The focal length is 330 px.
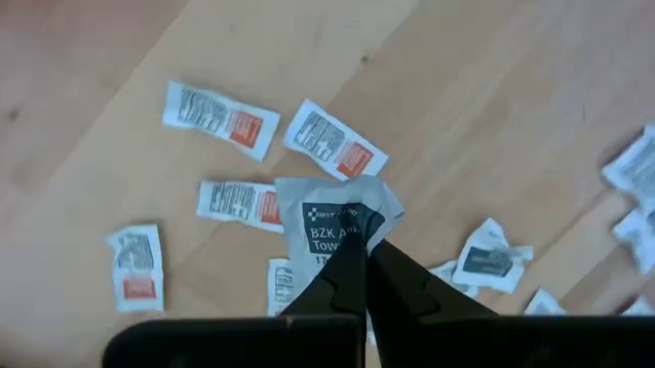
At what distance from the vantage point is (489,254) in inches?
9.21

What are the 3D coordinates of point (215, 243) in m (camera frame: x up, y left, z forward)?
(-0.038, 0.071, 0.210)

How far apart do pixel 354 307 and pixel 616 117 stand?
0.845ft

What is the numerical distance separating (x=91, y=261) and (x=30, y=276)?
0.121 ft

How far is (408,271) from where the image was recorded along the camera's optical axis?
0.248 feet

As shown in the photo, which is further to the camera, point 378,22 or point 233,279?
point 233,279

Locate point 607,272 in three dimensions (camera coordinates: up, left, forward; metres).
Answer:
(-0.068, -0.215, 0.250)

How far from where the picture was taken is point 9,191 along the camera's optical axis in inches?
7.44

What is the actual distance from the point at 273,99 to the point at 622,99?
0.230m

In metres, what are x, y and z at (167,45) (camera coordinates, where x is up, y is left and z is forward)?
(0.075, 0.087, 0.181)

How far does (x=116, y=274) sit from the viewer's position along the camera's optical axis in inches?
8.12

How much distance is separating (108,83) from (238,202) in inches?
3.79

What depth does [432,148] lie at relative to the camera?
211 mm

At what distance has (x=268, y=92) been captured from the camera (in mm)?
192

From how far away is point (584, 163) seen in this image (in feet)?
0.742

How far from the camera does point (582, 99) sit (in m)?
0.215

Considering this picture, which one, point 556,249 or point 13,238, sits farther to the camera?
point 556,249

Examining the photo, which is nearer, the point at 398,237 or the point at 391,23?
the point at 391,23

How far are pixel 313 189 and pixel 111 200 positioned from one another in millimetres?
152

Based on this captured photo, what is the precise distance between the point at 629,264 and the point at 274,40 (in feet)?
1.003

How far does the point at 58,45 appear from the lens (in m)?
0.175
